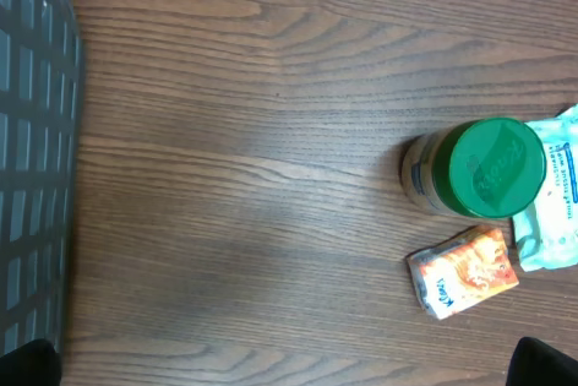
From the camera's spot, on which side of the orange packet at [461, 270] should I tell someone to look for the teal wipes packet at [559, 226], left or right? Right.
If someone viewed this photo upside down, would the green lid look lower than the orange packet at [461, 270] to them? Yes.
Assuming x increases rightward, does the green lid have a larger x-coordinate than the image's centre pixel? Yes.
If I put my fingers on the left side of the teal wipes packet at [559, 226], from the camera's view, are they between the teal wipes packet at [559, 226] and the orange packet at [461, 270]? Yes.
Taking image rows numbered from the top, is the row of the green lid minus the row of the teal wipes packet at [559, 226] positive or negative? Negative.
